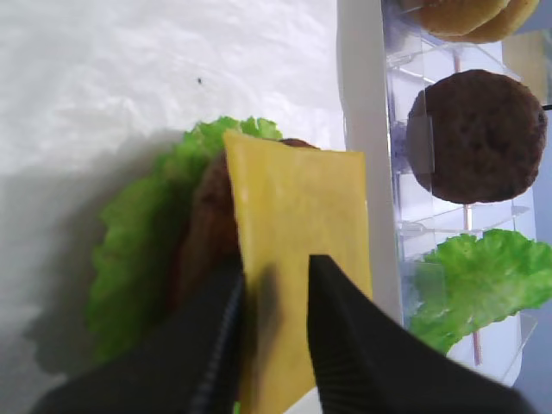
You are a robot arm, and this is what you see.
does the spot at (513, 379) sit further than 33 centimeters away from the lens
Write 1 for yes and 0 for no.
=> 1
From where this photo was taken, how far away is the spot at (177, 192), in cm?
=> 13.7 centimeters
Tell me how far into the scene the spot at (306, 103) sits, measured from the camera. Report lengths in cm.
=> 22.6 centimeters
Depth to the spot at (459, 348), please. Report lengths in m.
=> 0.408 meters
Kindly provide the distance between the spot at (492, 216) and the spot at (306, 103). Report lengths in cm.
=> 37.3 centimeters
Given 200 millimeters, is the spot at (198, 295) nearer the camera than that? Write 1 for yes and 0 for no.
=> 1
